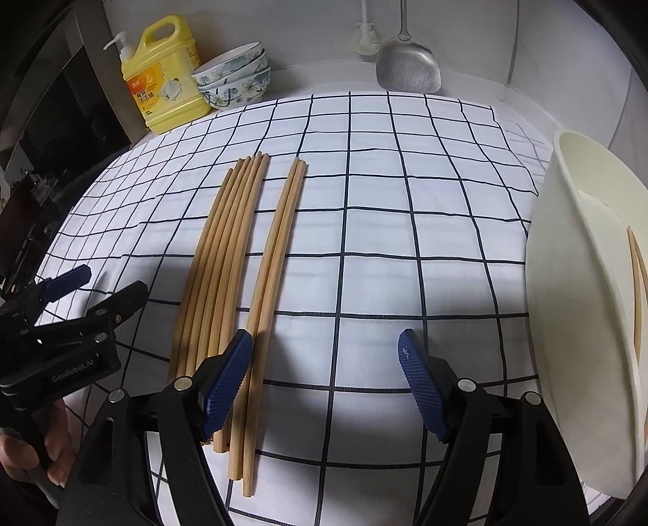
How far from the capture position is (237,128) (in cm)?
25.5

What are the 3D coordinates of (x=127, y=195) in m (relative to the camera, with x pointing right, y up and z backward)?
(-0.258, 0.106, -0.235)

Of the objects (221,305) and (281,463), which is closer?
(281,463)

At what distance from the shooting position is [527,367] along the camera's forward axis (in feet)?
0.323

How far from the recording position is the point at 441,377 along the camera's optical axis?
7.7 cm

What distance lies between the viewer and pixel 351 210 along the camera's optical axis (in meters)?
0.167

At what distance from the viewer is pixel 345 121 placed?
23.3cm

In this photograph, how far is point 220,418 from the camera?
0.070m

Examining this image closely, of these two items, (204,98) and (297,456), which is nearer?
(297,456)

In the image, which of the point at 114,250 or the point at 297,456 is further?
the point at 114,250

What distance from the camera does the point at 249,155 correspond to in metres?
0.223

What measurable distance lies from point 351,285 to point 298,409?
0.072 meters

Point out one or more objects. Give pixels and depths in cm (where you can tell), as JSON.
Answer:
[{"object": "yellow bottle", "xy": [166, 77]}, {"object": "checked cloth", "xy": [385, 226], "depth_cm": 15.7}, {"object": "tub", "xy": [567, 283]}]

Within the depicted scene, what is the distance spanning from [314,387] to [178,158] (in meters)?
0.308

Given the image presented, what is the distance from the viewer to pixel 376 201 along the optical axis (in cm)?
16.9

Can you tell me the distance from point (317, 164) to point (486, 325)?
17.7 centimetres

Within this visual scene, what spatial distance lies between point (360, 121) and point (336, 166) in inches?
3.46

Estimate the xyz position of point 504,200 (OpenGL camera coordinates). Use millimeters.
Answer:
(147, 63, -158)
